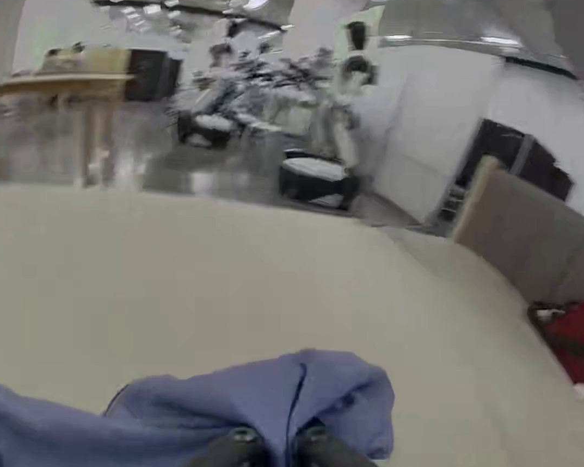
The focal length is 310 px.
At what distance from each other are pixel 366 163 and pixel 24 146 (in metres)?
3.96

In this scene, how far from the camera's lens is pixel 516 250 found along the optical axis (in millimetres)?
887

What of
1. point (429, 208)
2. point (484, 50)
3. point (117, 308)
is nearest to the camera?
point (117, 308)

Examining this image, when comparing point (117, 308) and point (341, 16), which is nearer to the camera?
point (117, 308)

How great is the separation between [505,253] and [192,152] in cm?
313.4

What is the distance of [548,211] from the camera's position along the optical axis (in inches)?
31.04

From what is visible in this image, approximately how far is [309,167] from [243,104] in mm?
2668

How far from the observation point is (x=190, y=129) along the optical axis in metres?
3.19

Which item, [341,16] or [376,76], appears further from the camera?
[341,16]

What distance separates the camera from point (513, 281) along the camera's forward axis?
2.874 feet

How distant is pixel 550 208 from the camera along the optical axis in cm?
78.4

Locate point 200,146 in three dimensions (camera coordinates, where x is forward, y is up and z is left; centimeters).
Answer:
(333.2, 100.3, 101.3)

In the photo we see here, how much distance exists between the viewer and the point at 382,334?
49.6cm

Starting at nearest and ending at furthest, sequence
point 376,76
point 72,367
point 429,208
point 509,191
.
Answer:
point 72,367 → point 509,191 → point 376,76 → point 429,208

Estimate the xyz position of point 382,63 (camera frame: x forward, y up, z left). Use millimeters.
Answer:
(3351, 2090, -1085)

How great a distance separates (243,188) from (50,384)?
7.544ft

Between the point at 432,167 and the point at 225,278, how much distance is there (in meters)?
2.66

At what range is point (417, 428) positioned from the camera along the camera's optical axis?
0.33 m

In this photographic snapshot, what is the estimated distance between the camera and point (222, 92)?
3.37 metres

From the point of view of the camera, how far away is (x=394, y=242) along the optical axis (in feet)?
3.06

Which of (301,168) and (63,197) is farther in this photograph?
(301,168)

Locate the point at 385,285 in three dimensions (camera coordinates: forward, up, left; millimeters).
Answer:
(660, -111, -207)

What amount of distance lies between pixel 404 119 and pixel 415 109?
17.7cm
